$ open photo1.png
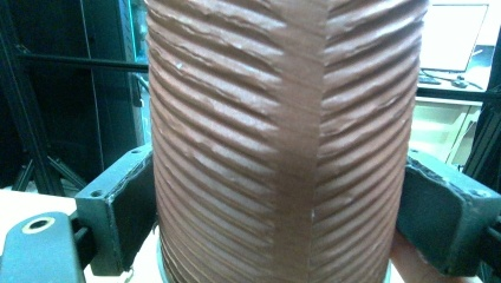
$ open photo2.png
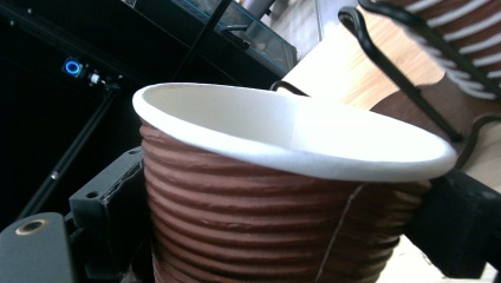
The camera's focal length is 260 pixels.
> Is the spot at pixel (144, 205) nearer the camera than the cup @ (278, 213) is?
nope
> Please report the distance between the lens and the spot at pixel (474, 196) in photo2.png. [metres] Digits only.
0.06
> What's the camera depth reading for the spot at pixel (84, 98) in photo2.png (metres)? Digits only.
1.26
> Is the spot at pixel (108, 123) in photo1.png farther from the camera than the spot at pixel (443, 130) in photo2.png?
yep
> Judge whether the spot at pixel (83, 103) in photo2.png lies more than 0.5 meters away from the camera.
yep
